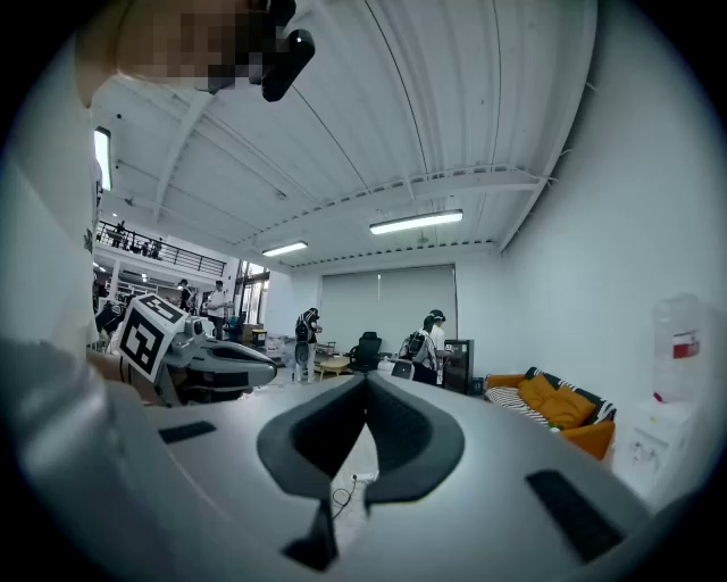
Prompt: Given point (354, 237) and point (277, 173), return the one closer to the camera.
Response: point (277, 173)

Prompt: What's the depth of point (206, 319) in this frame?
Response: roughly 10.7 ft

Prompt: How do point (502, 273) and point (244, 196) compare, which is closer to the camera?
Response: point (244, 196)

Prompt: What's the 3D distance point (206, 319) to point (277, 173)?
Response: roughly 12.7 ft

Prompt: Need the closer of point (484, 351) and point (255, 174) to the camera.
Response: point (255, 174)

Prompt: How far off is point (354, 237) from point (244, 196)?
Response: roughly 6.8 ft

